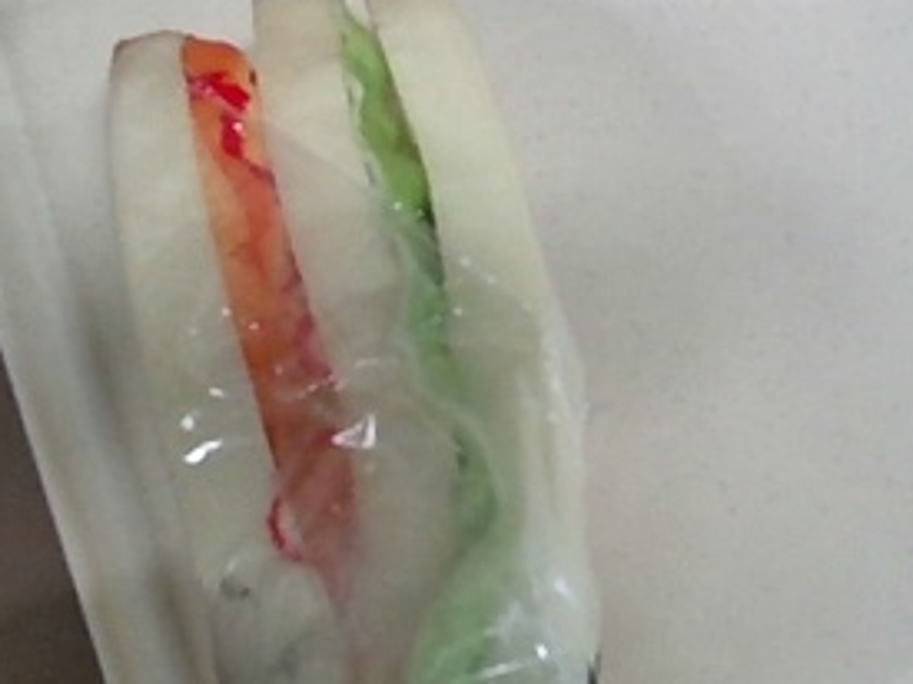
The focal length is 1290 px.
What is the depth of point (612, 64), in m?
0.212
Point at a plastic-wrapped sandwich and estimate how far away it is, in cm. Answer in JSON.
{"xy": [363, 376], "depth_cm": 13.5}
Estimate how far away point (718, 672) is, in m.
0.226
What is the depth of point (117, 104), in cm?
15.6
